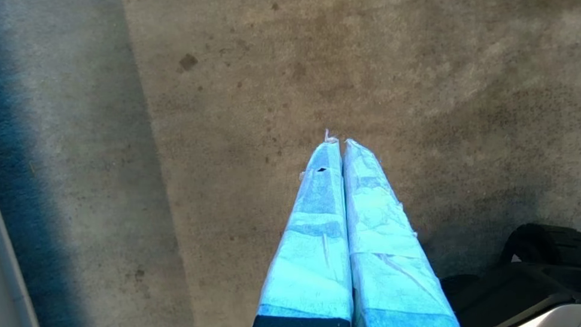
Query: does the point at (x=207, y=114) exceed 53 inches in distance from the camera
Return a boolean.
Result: False
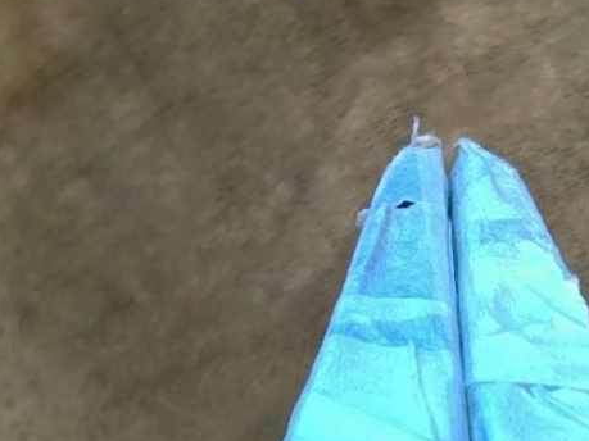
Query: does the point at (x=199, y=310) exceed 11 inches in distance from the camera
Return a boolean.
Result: True
